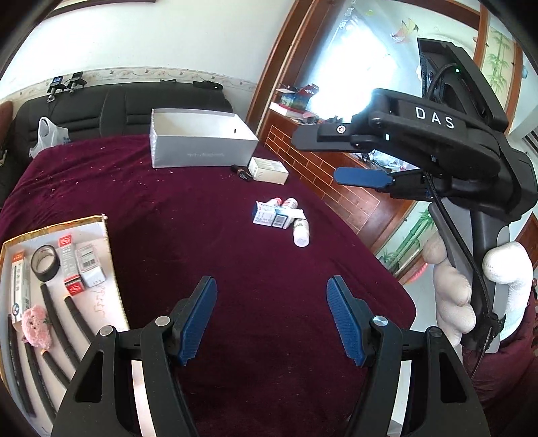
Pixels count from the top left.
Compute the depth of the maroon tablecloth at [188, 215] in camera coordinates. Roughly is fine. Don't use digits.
thirty-seven centimetres

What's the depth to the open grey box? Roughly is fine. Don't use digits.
forty-eight centimetres

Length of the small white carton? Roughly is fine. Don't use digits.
twelve centimetres

